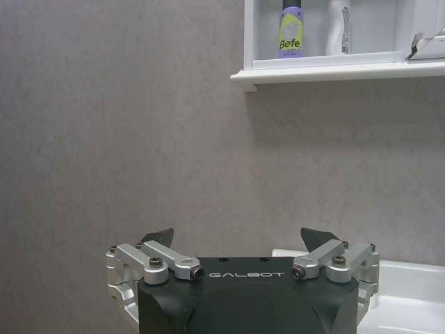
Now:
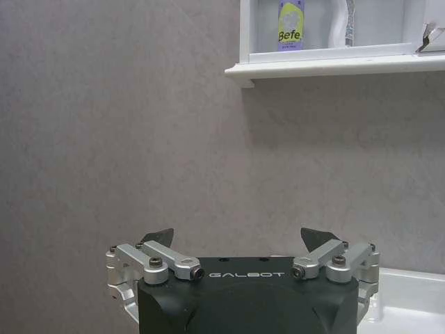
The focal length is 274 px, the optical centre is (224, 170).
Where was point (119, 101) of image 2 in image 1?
[128, 104]
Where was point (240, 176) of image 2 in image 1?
[243, 174]
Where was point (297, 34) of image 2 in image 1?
[297, 42]
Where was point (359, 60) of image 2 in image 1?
[354, 67]
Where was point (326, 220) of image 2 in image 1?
[325, 215]
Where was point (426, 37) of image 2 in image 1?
[414, 46]
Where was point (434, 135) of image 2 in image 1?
[425, 135]
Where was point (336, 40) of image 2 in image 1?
[333, 47]
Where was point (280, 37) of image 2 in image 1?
[281, 45]
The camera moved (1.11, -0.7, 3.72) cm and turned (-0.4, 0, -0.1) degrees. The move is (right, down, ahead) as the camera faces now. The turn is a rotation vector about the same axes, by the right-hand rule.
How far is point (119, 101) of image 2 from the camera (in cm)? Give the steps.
Match in image 1: (128, 104)
Lens distortion: small
Corrected for the turn = (128, 104) rotated by (0.4, 0, 0.1) degrees = (128, 102)
Disparity in x = 128 - 119 = 9 px, too small to triangulate
Depth by eye ~ 67.5 cm
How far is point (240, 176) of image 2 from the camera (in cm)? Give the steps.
Match in image 1: (243, 174)
Lens distortion: small
Corrected for the turn = (243, 174) rotated by (0.4, 0, 0.1) degrees = (243, 172)
Disparity in y = 172 - 176 = -4 px, too small to triangulate
Depth by eye ~ 61.2 cm
